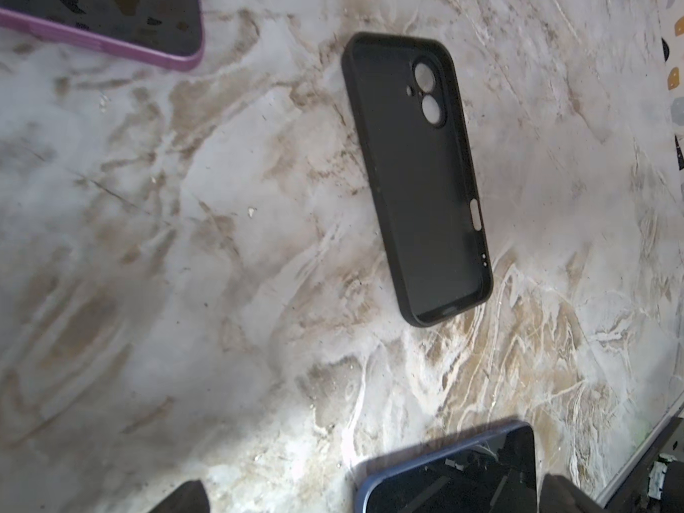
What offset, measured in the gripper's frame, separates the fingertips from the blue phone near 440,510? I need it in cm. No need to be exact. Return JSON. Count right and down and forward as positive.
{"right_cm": 4, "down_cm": 9, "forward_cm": 6}

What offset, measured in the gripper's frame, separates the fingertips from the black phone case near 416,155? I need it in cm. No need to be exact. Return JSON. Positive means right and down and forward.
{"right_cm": 3, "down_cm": -7, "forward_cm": 16}

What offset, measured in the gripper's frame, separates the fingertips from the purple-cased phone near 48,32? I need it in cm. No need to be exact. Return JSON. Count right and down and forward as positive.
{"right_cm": -11, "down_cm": -11, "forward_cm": 8}

